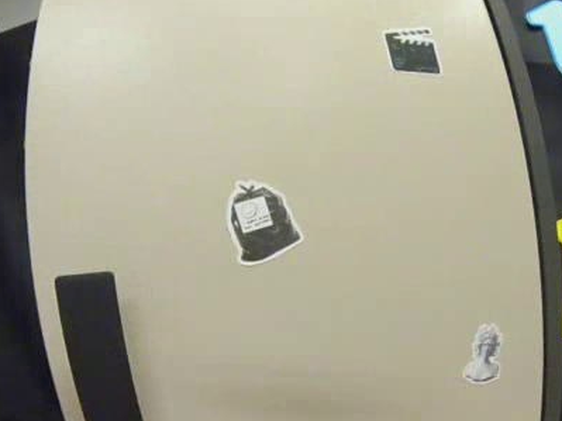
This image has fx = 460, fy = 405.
From this vantage point, how far off is point (476, 27)?
Answer:
About 35.4 cm.
What distance separates point (537, 89) from the camera?
Answer:
About 92.2 cm.
How far does the camera sit from point (362, 179)?
Answer:
About 31.5 cm.
depth of point (555, 366)
Answer:
About 31.9 cm.
Guess how far point (490, 57) is from the lens.
Answer:
About 35.1 cm.
depth from camera for point (304, 55)
Answer:
About 31.6 cm.
Tell me the distance between point (476, 27) and point (555, 227).
Answer:
About 21.5 cm.
For this image, determine the depth of point (555, 227).
Answer:
About 33.1 cm.
